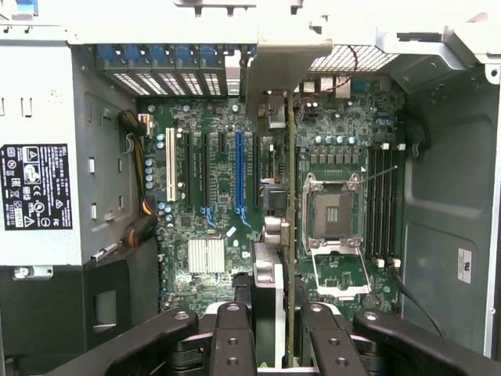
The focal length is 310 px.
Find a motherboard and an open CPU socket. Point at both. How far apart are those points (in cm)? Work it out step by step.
Motherboard: at (212, 126), depth ≈ 37.3 cm
Open CPU socket: at (333, 210), depth ≈ 38.4 cm
Gap across the image ≈ 18.0 cm
Depth gap = 38.4 − 37.3 = 1.1 cm
Straight-line distance = √(gap across the image² + depth gap²) = √(18.0² + 1.1²) = 18.0 cm
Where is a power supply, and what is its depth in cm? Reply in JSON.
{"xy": [39, 173], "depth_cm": 22.7}
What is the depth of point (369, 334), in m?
0.10
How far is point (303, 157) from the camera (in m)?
0.38
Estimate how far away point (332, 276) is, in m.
0.39
